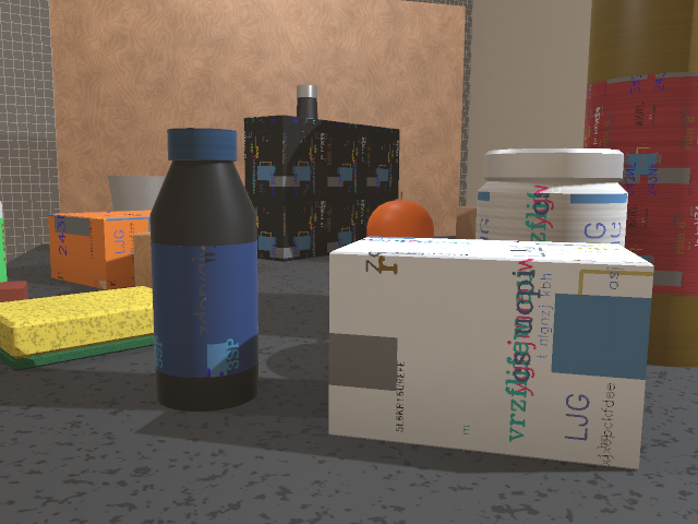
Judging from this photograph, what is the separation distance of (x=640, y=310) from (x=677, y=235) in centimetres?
14.4

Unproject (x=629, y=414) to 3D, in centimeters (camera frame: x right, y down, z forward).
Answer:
(9.7, 5.2, 21.3)

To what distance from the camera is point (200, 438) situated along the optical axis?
23.9 cm

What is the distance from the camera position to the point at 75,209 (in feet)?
3.81

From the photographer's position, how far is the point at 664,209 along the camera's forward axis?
1.073 feet

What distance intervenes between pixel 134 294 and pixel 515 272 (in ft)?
0.88

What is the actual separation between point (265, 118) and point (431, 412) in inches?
22.52

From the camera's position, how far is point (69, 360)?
1.104 feet

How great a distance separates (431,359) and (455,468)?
0.04m

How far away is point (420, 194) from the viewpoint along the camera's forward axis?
53.29 inches

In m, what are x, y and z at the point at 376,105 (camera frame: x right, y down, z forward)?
(0.058, -0.329, 1.300)

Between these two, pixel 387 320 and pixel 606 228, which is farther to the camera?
pixel 606 228

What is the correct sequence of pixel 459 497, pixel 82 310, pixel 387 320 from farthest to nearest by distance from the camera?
pixel 82 310 → pixel 387 320 → pixel 459 497

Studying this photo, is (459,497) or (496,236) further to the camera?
(496,236)

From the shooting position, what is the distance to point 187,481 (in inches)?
8.05

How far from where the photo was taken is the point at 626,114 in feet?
1.09

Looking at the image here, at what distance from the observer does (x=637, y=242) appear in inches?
13.21

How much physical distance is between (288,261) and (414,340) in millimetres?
530

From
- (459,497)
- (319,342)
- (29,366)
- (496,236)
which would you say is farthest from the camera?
(319,342)

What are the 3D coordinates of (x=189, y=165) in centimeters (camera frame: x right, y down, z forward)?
(-6.8, -4.1, 26.1)

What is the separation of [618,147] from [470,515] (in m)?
0.23

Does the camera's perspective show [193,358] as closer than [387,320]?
No

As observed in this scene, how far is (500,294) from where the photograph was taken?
219mm
